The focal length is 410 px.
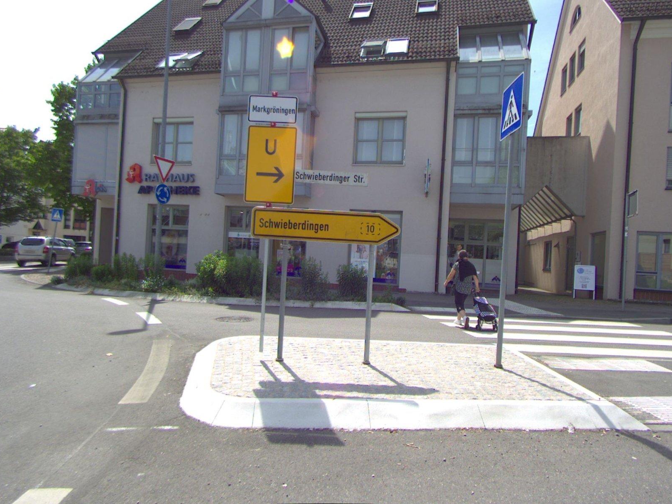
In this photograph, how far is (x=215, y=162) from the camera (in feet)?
48.5

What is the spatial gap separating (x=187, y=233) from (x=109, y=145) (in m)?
5.15

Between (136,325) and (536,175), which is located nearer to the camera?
(136,325)

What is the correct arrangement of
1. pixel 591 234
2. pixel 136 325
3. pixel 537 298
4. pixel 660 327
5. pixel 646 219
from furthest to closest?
1. pixel 591 234
2. pixel 646 219
3. pixel 537 298
4. pixel 660 327
5. pixel 136 325

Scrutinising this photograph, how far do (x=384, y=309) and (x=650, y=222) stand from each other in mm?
10518

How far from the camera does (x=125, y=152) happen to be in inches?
644

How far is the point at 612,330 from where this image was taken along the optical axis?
8.10 meters

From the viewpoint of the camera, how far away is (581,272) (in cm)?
1493

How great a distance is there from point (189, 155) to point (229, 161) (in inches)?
80.6

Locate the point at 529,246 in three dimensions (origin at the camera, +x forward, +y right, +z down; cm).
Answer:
(2466, 1140, -30)

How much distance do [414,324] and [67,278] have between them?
11477 mm

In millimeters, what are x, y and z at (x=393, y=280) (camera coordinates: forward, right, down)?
(14362, 1995, 961)

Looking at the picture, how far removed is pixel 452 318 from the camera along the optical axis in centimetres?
880

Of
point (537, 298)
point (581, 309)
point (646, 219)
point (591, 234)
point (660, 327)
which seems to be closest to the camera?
point (660, 327)

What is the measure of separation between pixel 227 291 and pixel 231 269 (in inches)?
46.9

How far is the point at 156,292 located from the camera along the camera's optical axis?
11360 millimetres

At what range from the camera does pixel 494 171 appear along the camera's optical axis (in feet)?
45.2

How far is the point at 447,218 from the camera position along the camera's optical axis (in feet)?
52.4

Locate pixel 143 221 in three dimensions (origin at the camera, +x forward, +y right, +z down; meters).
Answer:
(16.21, -7.65, -1.16)

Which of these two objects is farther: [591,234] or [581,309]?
[591,234]

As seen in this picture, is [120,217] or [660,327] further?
[120,217]

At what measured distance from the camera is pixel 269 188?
487 cm

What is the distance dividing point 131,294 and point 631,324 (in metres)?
12.3
